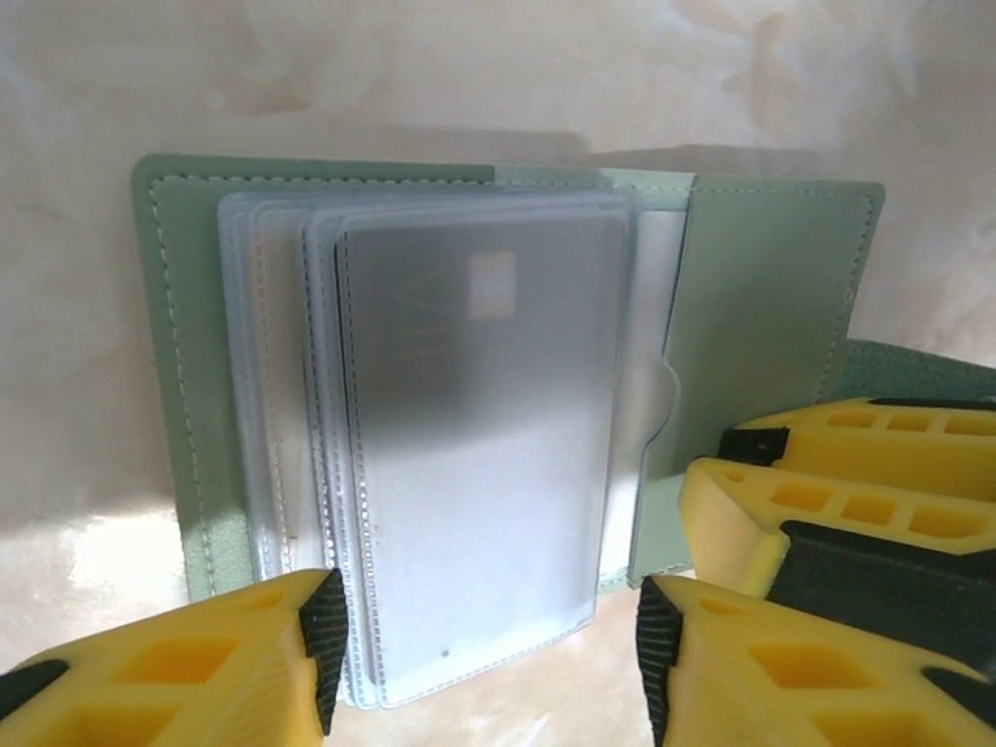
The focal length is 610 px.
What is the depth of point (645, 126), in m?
0.12
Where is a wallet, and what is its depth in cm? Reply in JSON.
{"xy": [447, 380], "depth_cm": 10.5}
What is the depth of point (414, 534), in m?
0.11
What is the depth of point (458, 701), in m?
0.15
